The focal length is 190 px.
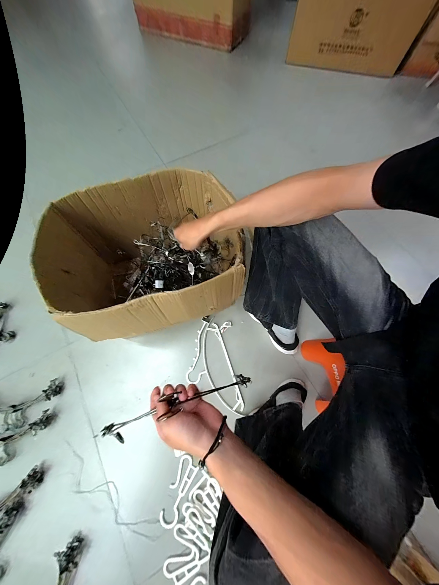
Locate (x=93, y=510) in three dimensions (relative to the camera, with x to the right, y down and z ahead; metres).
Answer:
(-0.398, 0.690, 0.599)

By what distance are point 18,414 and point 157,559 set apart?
0.65m

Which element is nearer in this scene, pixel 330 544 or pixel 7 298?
pixel 330 544

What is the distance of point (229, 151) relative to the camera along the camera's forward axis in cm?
135.3

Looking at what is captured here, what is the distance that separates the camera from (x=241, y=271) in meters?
0.50

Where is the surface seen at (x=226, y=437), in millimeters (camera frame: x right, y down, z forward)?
(10, 210, 273)

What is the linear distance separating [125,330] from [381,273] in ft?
2.20

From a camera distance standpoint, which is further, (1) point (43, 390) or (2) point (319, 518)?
(1) point (43, 390)

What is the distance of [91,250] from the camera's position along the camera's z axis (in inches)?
29.25

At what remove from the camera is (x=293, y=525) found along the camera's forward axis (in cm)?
22.5

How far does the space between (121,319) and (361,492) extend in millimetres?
572

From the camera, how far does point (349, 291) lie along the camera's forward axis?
415 mm

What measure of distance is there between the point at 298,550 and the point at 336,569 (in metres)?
0.04

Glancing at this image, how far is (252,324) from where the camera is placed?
815 mm

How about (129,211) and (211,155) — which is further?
(211,155)

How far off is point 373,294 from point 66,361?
1050 mm

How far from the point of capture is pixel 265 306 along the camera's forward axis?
0.64m

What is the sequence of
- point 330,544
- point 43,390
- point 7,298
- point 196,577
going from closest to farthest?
point 330,544 → point 196,577 → point 43,390 → point 7,298

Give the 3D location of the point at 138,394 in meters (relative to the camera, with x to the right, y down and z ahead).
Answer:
(-0.303, 0.381, 0.709)

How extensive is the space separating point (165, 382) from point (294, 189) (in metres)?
0.73

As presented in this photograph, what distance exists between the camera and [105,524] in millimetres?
585

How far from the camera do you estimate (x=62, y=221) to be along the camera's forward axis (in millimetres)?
609

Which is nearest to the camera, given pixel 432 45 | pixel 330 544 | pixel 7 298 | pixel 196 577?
pixel 330 544
